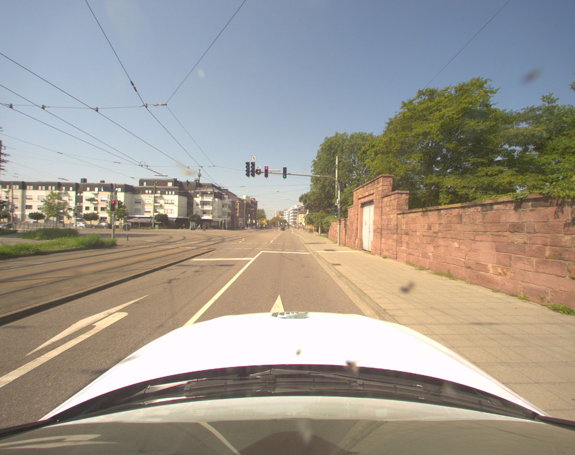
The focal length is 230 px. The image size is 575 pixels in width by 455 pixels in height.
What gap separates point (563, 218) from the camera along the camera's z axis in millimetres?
3721

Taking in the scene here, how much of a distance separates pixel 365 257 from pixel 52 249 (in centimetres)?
1554

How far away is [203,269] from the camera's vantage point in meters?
8.14

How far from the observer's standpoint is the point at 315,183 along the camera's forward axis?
88.4ft

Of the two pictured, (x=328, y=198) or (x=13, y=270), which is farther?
(x=328, y=198)

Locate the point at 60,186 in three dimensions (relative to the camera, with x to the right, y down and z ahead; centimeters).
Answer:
(-6477, -1154, 6446)

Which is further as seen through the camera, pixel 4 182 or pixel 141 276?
pixel 4 182

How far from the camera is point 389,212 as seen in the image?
32.7 ft

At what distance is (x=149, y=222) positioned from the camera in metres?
65.2

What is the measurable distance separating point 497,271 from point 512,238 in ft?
2.59

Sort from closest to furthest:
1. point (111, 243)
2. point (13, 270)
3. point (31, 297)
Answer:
point (31, 297), point (13, 270), point (111, 243)

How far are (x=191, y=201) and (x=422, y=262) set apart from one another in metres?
76.0

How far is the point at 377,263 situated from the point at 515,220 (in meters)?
4.55

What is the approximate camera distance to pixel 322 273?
24.1 ft

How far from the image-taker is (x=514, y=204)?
4.55 metres

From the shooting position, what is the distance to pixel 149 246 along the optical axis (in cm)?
1599

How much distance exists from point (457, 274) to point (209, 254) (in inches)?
422

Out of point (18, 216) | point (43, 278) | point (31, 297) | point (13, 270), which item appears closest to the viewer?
point (31, 297)

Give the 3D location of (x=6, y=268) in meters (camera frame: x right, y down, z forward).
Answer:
(-9.34, 1.34, 7.55)

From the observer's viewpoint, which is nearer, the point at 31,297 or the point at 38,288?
the point at 31,297

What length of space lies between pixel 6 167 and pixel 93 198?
44.0 meters

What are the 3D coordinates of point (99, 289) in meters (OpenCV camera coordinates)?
(-4.57, 1.49, 5.54)

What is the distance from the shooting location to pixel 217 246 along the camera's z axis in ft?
54.6
